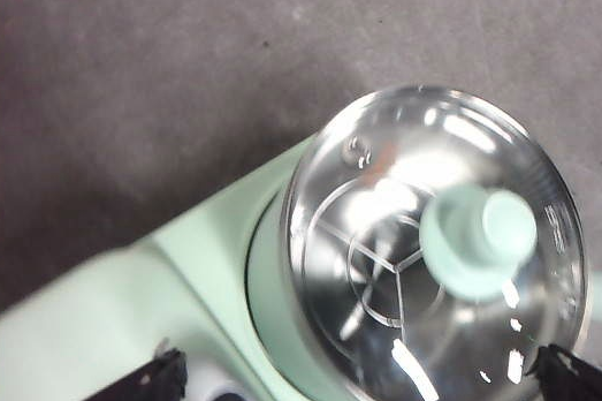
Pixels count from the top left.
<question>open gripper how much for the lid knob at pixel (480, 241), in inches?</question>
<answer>1.8 in.</answer>
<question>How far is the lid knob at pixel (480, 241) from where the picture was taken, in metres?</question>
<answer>0.203 m.</answer>
